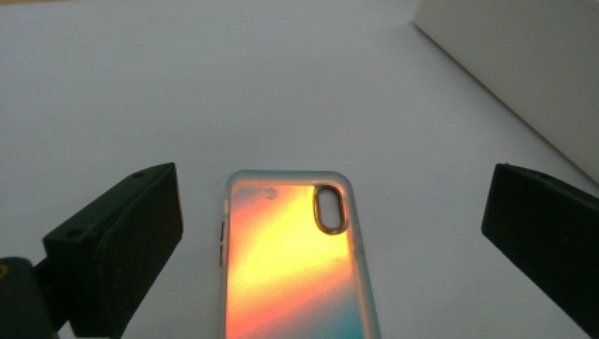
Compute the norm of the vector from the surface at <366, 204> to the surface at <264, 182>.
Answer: roughly 6.5 cm
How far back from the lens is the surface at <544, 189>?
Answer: Somewhere near 7.4 cm.
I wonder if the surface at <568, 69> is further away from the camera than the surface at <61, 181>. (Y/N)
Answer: Y
